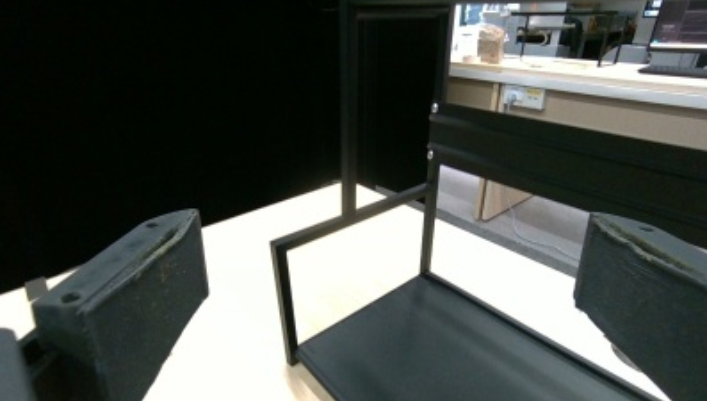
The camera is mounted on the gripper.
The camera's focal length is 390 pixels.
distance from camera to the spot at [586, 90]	1.320 m
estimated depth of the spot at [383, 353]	0.341 m
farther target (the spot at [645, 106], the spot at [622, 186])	The spot at [645, 106]
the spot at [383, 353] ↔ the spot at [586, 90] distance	1.350 m
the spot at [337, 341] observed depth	0.351 m
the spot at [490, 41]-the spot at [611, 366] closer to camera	The spot at [611, 366]
